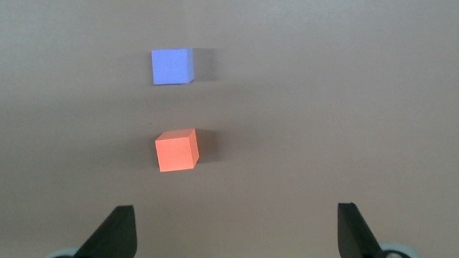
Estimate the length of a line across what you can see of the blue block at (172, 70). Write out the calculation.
True span ≈ 6.0 cm
Edges: (171, 49), (173, 83)
Apparent span = √((173 - 171)² + (83 - 49)²) = 34 px
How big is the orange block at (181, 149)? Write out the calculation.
True span ≈ 7.4 cm
Edges: (157, 153), (197, 147)
Apparent span = √((197 - 157)² + (153 - 147)²) = 40 px
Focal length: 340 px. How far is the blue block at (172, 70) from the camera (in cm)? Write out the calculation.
Distance = focal length × true span / apparent span = 340 × 6.0 / 34 = 60.0 cm
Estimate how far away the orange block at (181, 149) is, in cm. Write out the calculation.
Distance = focal length × true span / apparent span = 340 × 7.4 / 40 = 62.9 cm
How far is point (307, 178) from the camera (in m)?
0.692
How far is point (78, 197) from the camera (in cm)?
70.3
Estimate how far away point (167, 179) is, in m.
0.696
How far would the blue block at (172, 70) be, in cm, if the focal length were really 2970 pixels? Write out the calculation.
Distance = focal length × true span / apparent span = 2970 × 6.0 / 34 = 524.1 cm
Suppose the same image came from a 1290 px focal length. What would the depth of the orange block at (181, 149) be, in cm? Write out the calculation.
Distance = focal length × true span / apparent span = 1290 × 7.4 / 40 = 238.7 cm
